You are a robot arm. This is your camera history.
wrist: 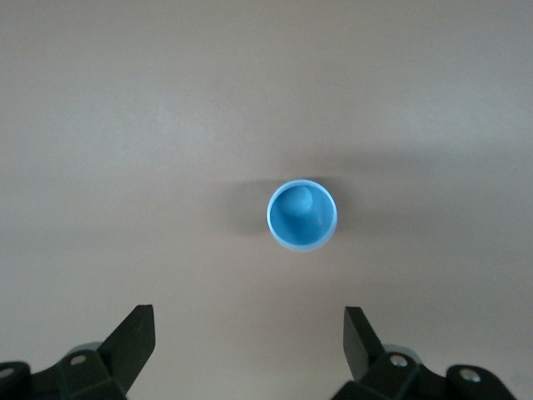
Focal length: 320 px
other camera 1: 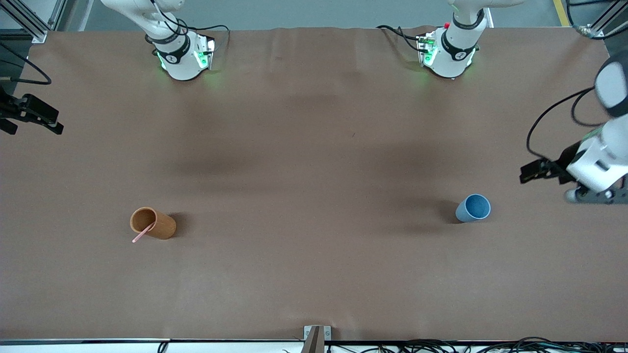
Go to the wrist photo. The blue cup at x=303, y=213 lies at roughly forty-five centimetres from the camera.
